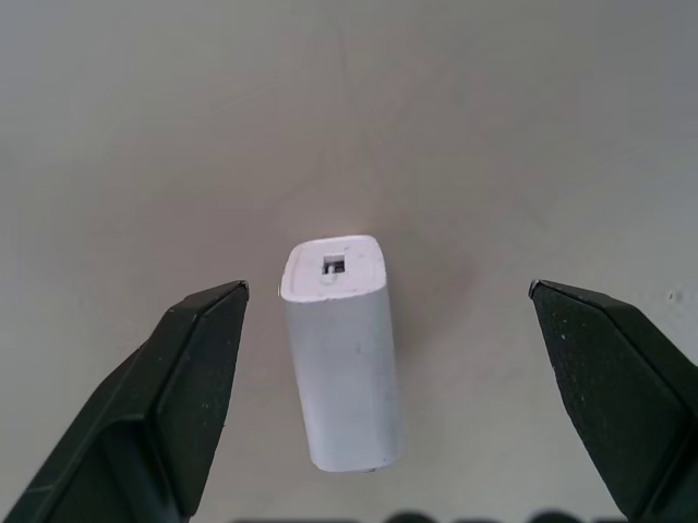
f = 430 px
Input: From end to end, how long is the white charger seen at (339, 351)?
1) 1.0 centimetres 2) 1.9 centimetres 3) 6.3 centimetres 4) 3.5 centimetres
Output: 3
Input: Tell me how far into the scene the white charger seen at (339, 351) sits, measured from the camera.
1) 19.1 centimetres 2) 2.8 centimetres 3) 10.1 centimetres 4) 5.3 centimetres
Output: 3
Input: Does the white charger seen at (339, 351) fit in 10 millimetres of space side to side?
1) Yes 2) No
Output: 2
